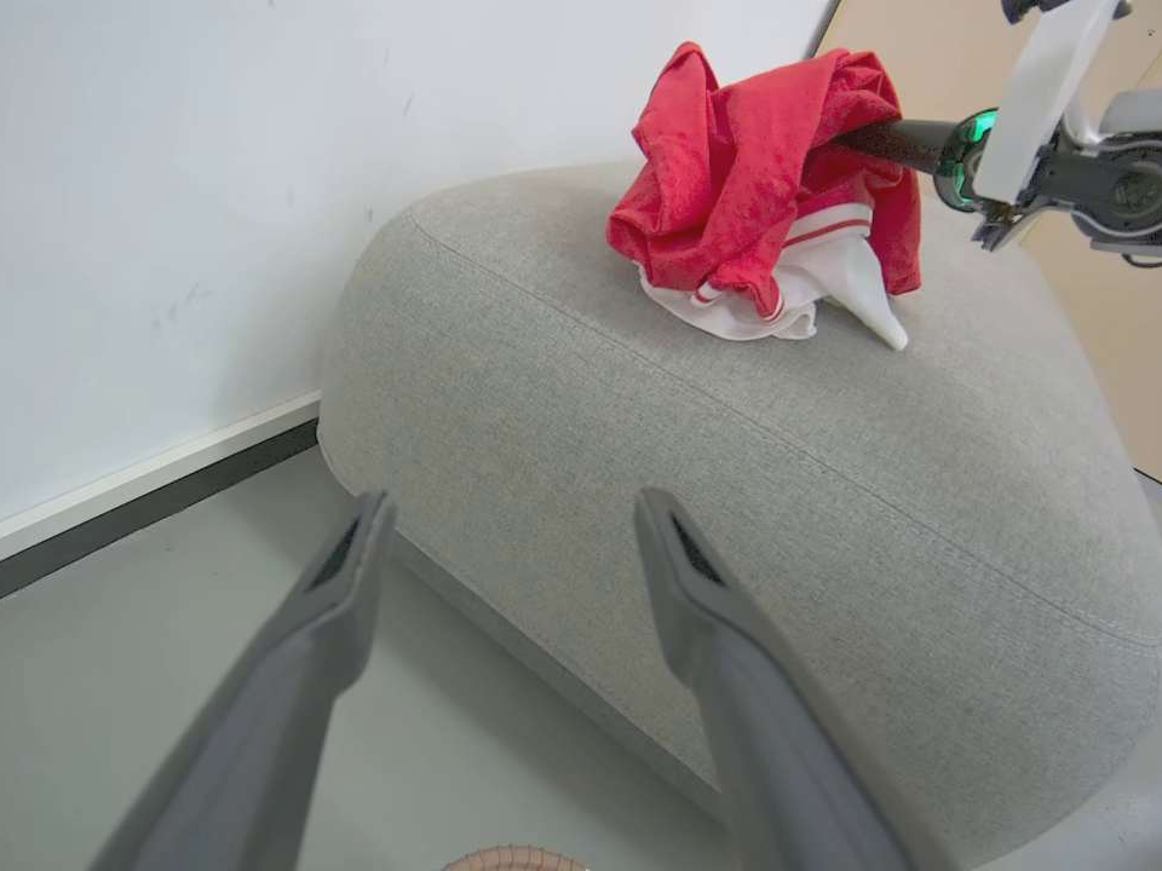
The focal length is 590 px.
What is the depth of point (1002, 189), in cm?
27.1
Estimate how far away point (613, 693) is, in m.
0.398
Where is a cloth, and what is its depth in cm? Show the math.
Pixel: (743, 173)
Opposite edges: (760, 322), (772, 71)
Size in the image = sqrt((772 - 760)**2 + (322 - 71)**2) = 251 px
Actual size ~ 13.2 cm
Distance = focal length * actual size / size in the image = 590 * 13.2 / 251 = 31.0 cm
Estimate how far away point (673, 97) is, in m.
0.317
